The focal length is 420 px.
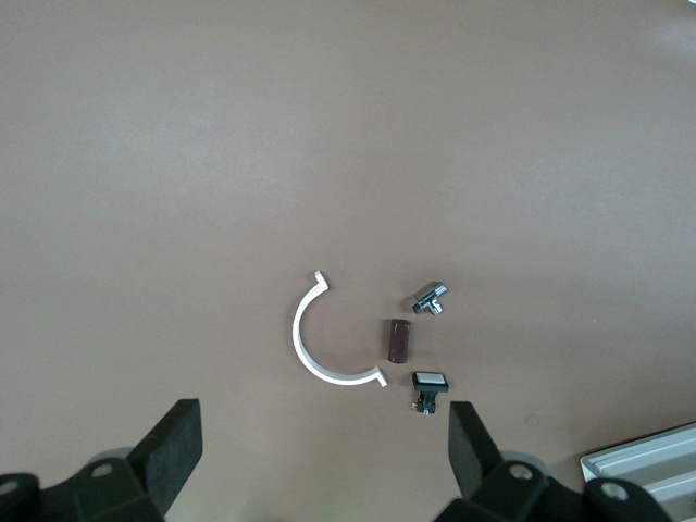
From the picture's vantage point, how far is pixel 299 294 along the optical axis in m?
0.632

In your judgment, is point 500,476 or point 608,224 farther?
point 608,224

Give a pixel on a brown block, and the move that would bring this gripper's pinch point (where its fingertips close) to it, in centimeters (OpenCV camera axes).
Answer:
(400, 338), offset (8.3, 4.6, 45.8)

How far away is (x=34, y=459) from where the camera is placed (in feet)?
2.155

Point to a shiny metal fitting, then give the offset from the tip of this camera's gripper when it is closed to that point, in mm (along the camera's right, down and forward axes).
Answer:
(433,298), offset (131, -14, 457)

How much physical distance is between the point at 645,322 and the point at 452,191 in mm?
375

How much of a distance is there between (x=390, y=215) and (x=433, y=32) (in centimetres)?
26.1

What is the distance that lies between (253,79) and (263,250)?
0.786 feet

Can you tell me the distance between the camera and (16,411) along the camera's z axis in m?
0.644

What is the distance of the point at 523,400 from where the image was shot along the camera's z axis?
26.44 inches

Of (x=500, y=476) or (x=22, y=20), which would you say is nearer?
(x=500, y=476)

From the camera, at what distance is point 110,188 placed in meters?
0.599

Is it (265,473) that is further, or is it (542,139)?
(265,473)

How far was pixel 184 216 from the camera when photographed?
60.9 cm

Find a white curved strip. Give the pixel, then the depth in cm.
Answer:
(310, 364), 62.7 cm

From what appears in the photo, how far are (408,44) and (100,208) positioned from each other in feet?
1.627

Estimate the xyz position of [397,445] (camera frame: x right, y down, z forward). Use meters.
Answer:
(0.074, 0.289, 0.675)

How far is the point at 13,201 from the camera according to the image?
1.957 ft

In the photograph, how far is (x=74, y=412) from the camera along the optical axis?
2.125 feet

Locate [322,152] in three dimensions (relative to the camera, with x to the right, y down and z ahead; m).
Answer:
(-0.041, -0.161, 0.602)
